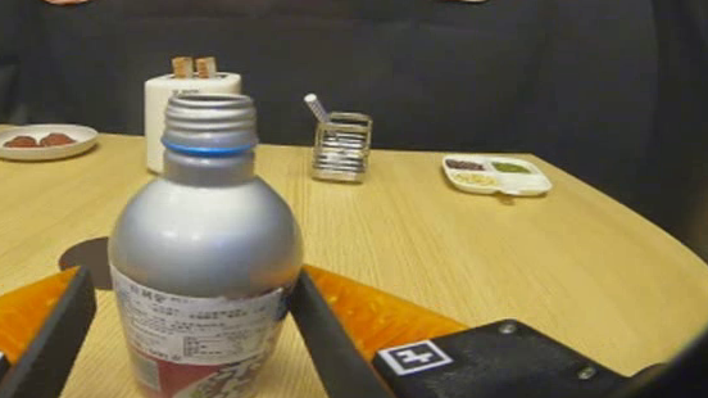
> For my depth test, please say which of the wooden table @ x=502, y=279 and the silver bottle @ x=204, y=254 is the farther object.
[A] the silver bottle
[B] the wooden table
B
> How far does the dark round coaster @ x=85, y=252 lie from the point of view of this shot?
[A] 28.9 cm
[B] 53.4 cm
A
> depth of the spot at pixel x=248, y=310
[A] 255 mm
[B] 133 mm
B
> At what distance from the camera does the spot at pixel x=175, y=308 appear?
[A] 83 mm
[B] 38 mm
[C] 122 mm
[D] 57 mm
C
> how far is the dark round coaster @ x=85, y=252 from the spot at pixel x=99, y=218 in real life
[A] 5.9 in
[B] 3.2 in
B
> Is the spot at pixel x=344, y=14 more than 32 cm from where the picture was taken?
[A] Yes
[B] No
A
